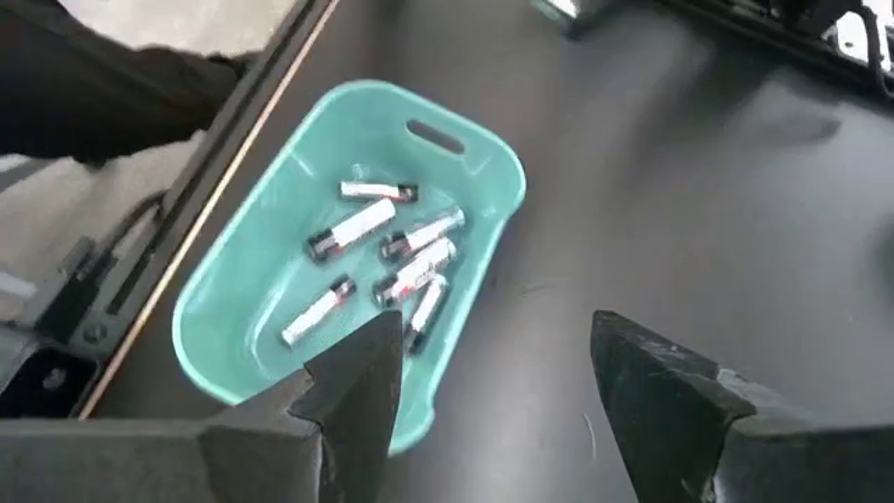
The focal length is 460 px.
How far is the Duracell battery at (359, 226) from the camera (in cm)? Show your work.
True size ≈ 5.2 cm
Endpoints: (310, 253), (395, 207)
Size in the image = √((395 − 310)² + (253 − 207)²) = 97 px
Depth = focal length × true size / size in the image = 460 × 5.2 / 97 = 24.7 cm
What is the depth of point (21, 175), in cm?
95.5
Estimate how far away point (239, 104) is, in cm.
26.8
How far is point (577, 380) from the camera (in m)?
0.25
